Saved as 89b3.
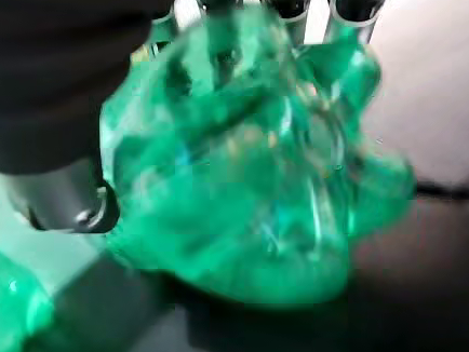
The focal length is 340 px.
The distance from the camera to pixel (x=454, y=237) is 127mm.
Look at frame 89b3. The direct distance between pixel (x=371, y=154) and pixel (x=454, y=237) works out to 56mm.
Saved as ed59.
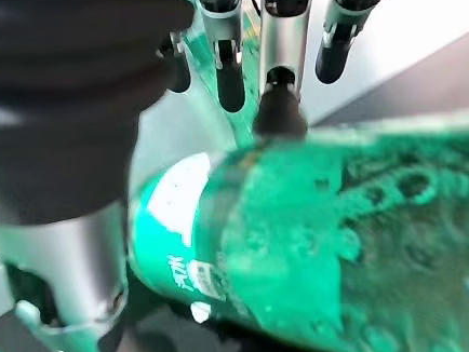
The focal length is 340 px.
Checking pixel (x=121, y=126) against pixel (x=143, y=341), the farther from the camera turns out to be pixel (x=143, y=341).
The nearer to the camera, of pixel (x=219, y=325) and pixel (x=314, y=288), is pixel (x=314, y=288).
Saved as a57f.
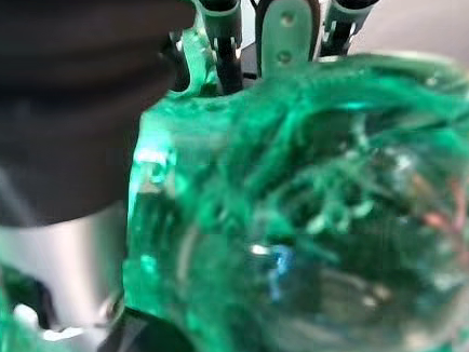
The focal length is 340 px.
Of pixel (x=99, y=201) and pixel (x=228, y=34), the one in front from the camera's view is pixel (x=99, y=201).
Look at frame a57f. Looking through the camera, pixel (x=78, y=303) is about 76mm away.
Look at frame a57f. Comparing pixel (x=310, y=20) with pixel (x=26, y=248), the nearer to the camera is pixel (x=26, y=248).
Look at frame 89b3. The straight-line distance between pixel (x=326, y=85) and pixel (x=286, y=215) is 44mm.
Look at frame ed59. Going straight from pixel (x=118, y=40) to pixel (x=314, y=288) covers 69mm.
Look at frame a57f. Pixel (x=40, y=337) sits 79mm from the camera.
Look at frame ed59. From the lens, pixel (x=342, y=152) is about 85mm away.
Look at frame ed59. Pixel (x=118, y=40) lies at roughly 53mm from the camera.
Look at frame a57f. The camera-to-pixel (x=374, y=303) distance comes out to 89mm.
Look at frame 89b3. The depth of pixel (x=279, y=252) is 93mm.
